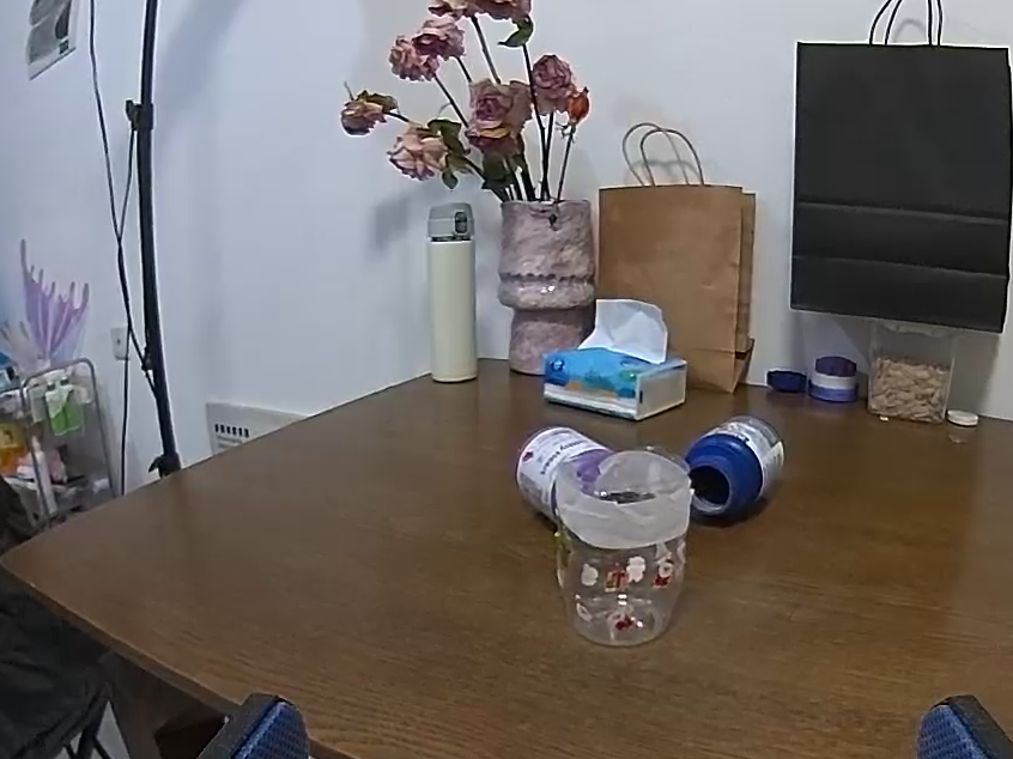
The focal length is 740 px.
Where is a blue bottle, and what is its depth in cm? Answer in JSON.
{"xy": [734, 466], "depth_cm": 52.2}
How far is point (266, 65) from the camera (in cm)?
112.4
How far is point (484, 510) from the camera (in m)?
0.56
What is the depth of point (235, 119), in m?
1.19
